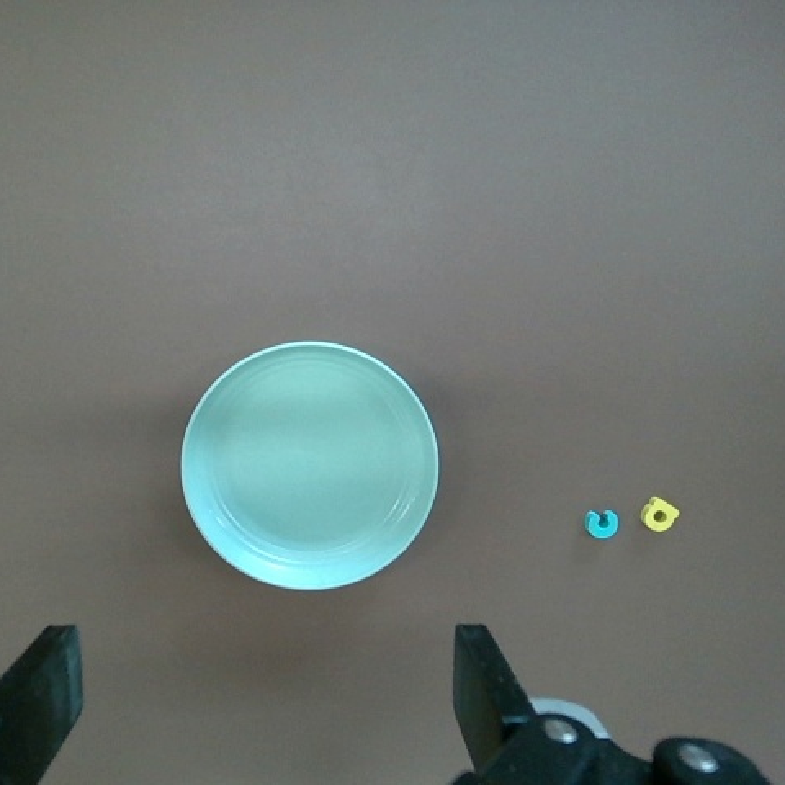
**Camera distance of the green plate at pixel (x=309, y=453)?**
50.9 cm

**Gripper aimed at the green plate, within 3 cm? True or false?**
true

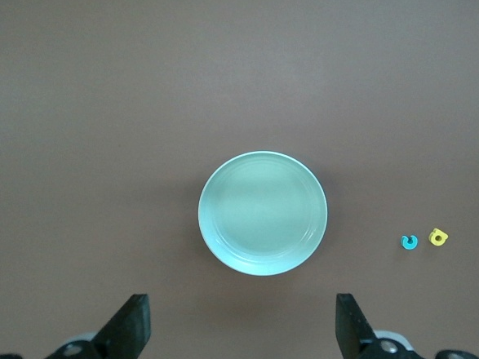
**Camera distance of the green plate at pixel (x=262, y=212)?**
50.7 cm

